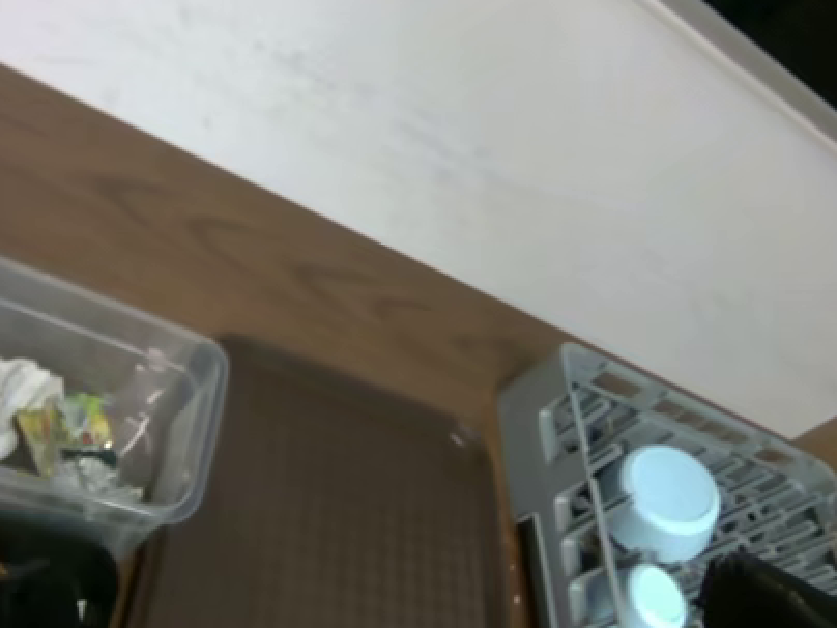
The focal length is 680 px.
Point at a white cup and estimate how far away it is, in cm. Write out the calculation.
Location: (664, 521)
Edges: (620, 504), (719, 504)
Span in pixels = 719 - 620 = 99 px
Real span ~ 9.4 cm
Distance = focal length * real span / span in pixels = 680 * 9.4 / 99 = 64.6 cm
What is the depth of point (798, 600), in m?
0.077
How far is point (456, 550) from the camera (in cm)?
58.6
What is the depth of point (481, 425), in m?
0.702
